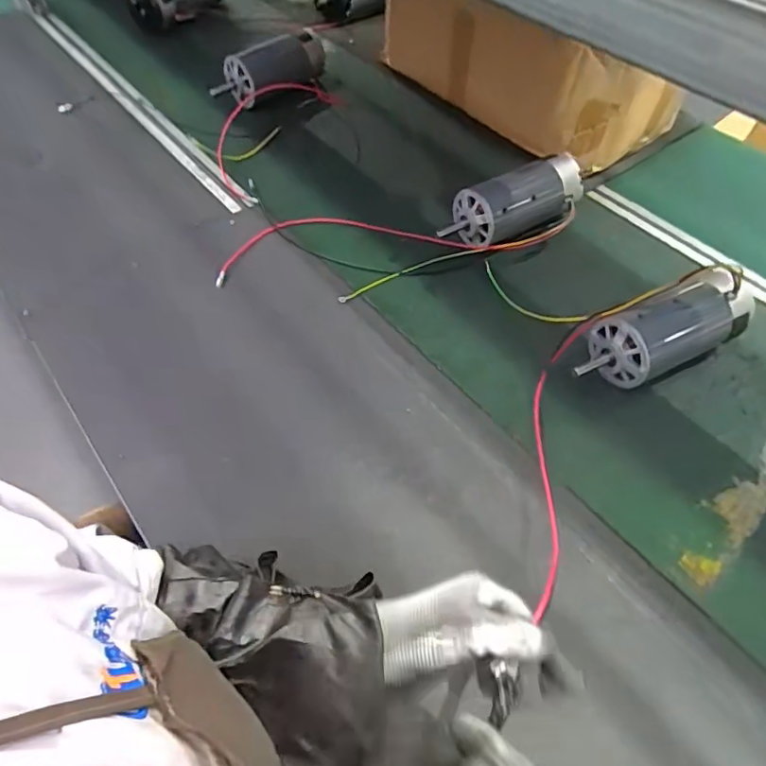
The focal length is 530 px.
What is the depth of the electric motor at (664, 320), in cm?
59.2
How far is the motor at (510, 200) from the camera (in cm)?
72.4
